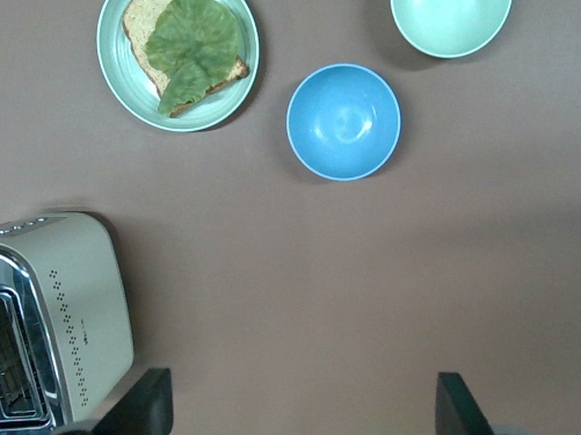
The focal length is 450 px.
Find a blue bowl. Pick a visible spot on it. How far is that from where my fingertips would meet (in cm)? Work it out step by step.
Where the fingertips would meet: pixel (304, 396), depth ≈ 16.4 cm
Blue bowl: pixel (343, 120), depth ≈ 57.5 cm
Forward = object depth − fingertip depth = 57.5 − 16.4 = 41.1 cm
Right of the fingertips ≈ 2.4 cm
Down from the fingertips ≈ -19.8 cm
Distance = √(forward² + right² + down²) = √(41.1² + 2.4² + (-19.8)²) = 45.7 cm
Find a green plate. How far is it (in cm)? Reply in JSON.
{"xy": [132, 87], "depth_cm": 56.4}
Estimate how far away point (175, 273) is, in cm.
63.4
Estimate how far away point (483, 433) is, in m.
0.114
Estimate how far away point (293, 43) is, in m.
0.564
